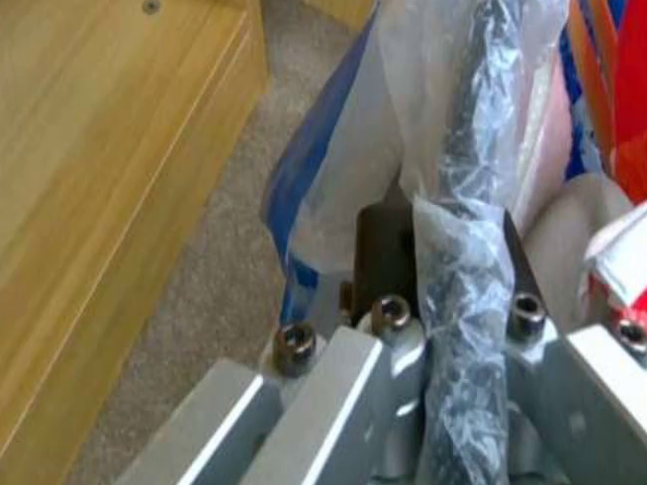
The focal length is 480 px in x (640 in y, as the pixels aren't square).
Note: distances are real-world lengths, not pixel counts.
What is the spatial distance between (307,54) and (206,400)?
1.502 feet

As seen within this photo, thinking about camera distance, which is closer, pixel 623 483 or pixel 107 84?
pixel 623 483

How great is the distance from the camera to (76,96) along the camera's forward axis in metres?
0.377

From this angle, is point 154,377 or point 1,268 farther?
point 154,377

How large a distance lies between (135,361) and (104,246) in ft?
0.336

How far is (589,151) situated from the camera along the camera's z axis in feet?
0.490

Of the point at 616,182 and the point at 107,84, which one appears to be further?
the point at 107,84

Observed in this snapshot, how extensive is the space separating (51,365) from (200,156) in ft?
0.524

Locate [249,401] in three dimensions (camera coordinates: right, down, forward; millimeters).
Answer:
(-12, 20, 84)

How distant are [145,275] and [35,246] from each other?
0.078 metres

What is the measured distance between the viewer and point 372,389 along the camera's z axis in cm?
8.7

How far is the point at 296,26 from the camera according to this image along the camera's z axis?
521mm

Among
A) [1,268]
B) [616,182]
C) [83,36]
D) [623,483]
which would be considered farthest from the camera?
[83,36]

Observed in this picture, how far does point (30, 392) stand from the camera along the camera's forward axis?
312 millimetres

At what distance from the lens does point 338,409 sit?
7.9 centimetres

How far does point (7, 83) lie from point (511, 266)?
0.399 metres

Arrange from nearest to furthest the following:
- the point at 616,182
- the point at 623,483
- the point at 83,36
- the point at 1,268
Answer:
the point at 623,483, the point at 616,182, the point at 1,268, the point at 83,36

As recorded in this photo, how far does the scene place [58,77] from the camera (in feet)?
1.253

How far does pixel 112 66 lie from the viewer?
1.267 ft

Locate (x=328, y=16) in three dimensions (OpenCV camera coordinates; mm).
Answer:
(7, -187, 524)

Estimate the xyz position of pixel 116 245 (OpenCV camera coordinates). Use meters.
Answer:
(-0.138, 0.001, 0.343)

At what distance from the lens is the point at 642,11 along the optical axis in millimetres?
126

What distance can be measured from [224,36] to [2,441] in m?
0.254
